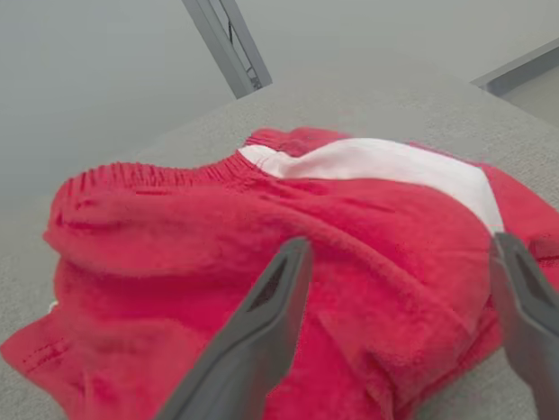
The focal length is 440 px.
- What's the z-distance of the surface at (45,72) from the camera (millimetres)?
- 680 mm
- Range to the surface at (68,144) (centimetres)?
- 74.0 cm
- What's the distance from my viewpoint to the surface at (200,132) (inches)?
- 15.8 in
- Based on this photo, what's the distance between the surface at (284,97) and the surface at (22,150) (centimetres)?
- 48.7 cm
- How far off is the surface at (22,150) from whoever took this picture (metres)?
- 0.731 m
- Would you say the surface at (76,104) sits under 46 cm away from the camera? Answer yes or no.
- No
